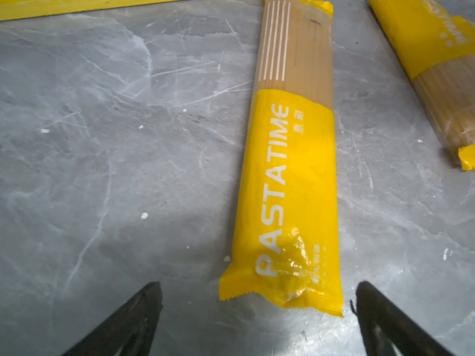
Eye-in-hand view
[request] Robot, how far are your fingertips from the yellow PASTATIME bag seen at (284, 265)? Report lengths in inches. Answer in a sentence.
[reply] Measured from the fingertips, the yellow PASTATIME bag seen at (284, 265) is 1.7 inches away.
